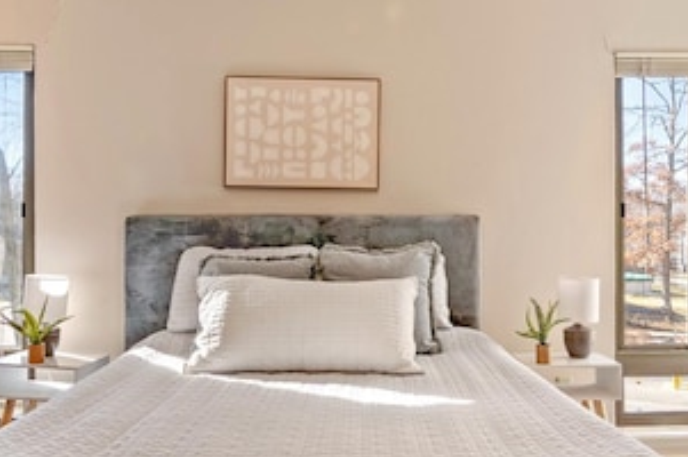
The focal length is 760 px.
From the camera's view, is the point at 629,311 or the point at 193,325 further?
the point at 629,311

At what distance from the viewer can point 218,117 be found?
12.5 feet

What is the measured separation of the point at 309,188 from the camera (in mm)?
3787

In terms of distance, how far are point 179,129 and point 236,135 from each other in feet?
0.96

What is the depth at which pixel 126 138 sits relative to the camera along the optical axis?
3.81m

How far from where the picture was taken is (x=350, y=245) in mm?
3613

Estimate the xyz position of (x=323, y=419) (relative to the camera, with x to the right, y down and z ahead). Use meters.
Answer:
(-0.05, 0.49, 1.93)

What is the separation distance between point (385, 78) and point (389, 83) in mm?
32

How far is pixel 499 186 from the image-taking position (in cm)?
381

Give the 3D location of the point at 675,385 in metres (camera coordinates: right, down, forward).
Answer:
(1.74, 0.83, 3.91)

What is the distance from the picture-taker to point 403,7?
3.83 metres

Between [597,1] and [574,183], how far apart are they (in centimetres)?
93

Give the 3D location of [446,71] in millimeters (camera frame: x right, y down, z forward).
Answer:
(520, -782, 3833)

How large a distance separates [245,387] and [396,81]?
6.59 feet

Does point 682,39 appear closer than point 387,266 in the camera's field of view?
No

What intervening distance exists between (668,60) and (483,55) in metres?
0.93

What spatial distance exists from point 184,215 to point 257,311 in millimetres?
1126

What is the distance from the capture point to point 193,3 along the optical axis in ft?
12.6

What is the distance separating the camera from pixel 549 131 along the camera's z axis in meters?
3.83

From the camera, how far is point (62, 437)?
1718mm

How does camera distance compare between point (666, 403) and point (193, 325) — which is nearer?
point (193, 325)
